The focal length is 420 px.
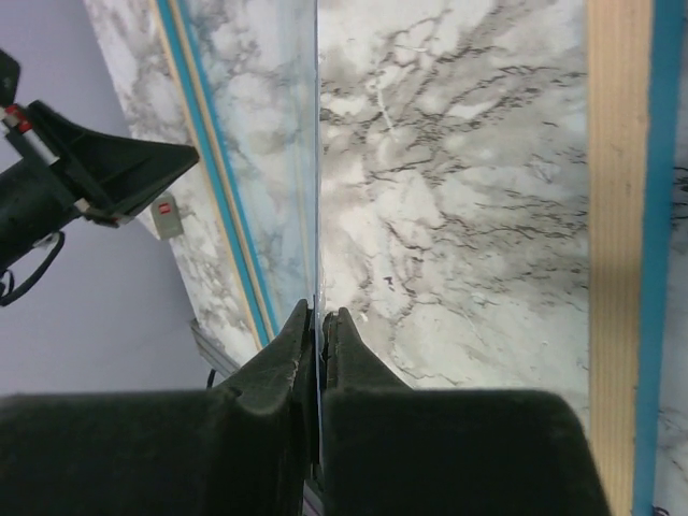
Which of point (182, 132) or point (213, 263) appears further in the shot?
point (213, 263)

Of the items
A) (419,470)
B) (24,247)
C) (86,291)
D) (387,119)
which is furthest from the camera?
(86,291)

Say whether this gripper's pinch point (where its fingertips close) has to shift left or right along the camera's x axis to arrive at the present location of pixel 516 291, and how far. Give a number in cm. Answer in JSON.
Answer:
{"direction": "right", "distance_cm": 7.7}

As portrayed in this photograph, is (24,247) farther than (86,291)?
No

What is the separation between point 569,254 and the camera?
0.501ft

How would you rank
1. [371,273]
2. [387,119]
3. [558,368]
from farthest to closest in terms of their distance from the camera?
[371,273] → [387,119] → [558,368]

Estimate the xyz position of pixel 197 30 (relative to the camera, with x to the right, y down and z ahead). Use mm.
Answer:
(-115, -176, 319)

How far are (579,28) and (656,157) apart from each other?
0.145ft

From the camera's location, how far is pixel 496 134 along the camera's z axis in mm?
158

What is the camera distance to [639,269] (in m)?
0.135

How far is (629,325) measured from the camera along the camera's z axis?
14.3 cm

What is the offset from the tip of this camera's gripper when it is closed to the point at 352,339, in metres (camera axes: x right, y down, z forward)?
(0.007, 0.001, -0.041)

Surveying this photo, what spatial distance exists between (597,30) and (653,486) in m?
0.164

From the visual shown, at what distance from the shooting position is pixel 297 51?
0.233 m

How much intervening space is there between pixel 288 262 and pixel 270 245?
0.093ft

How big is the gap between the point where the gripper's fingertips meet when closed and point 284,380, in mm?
67

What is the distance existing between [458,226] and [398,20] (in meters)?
0.090

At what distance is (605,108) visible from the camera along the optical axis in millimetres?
126

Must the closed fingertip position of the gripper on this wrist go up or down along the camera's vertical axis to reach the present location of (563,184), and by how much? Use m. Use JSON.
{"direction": "up", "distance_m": 0.046}

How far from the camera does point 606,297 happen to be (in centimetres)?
14.7

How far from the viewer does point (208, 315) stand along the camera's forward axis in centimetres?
64.2

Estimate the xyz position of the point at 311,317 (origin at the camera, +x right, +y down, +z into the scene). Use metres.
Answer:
(-0.011, 0.017, 0.126)

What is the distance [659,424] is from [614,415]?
0.015m

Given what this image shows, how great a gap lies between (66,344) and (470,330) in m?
0.673

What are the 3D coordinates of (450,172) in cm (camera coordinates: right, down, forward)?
(4.5, -3.8, 18.1)

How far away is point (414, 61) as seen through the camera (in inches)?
6.88
